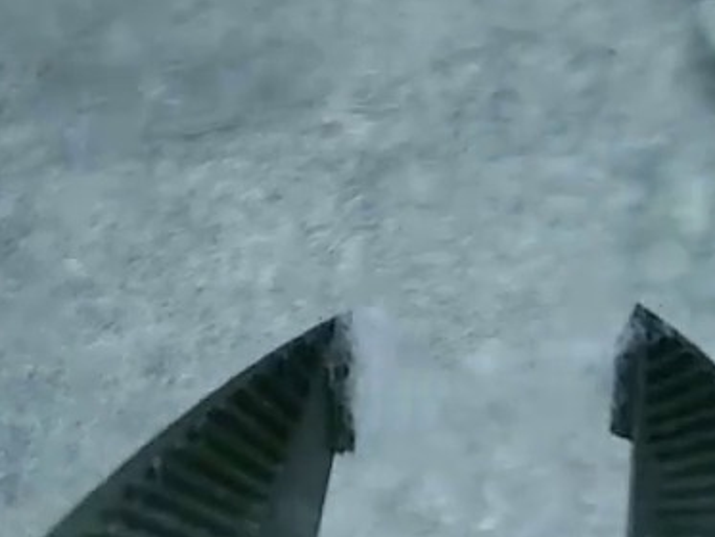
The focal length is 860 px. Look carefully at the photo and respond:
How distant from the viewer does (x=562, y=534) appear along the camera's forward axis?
0.735 feet

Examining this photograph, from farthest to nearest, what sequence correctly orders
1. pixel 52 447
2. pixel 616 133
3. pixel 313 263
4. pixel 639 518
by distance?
pixel 52 447 > pixel 313 263 > pixel 616 133 > pixel 639 518

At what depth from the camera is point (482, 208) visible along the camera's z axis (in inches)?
8.33

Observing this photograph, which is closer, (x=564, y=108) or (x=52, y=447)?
(x=564, y=108)

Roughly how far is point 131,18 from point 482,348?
0.123 meters

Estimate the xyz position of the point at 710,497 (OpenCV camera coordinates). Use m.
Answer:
(0.037, 0.024, 0.091)

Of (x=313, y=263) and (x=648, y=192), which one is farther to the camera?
(x=313, y=263)

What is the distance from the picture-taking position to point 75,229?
237mm

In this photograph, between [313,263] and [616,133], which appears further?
[313,263]

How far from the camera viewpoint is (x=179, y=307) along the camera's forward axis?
235 millimetres

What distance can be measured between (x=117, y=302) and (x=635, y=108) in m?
0.144

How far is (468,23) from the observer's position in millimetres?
204

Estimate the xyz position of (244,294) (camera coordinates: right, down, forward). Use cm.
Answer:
(-3.0, 0.7, 23.0)

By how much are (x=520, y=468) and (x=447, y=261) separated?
0.184ft

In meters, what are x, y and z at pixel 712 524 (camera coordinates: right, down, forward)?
(0.035, 0.025, 0.087)

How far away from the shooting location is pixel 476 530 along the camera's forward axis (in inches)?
9.01

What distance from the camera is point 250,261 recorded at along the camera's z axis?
228 mm

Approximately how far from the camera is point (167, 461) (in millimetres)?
104

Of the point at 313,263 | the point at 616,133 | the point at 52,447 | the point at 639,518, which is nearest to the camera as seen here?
the point at 639,518

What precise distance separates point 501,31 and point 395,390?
0.309ft

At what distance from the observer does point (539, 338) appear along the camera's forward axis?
0.215 m

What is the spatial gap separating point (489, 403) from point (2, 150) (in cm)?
14.7
